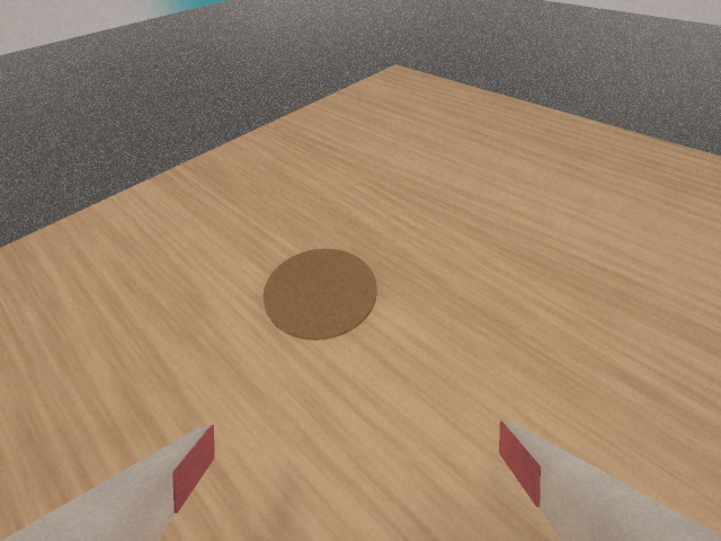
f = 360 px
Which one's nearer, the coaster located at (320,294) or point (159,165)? The coaster located at (320,294) is closest.
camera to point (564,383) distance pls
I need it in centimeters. The depth is 25.6 cm.
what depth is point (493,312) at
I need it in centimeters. The camera is 29.8 cm from point (493,312).
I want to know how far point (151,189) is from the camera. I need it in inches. It's 16.9 in away.
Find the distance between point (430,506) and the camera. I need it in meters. I'd estimate 0.209 m.
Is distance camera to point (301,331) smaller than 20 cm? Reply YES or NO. NO.
